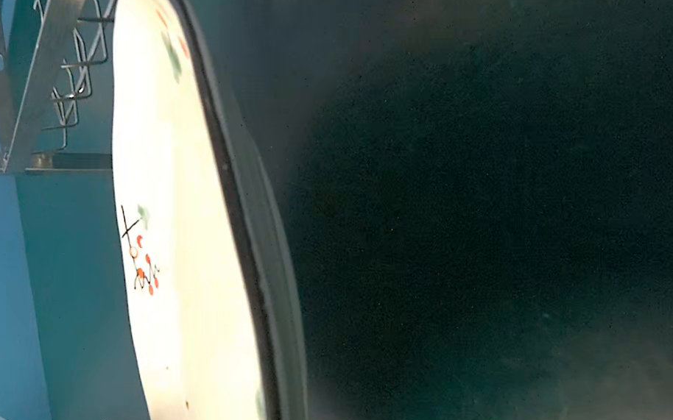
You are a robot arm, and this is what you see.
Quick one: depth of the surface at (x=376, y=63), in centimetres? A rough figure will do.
Approximately 18 centimetres.
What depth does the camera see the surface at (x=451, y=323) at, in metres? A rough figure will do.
Approximately 0.16 metres.
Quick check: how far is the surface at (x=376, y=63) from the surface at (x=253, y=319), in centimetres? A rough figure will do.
Approximately 12 centimetres.
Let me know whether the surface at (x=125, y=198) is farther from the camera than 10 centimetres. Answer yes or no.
Yes.
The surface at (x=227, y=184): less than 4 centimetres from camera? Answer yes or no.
No.
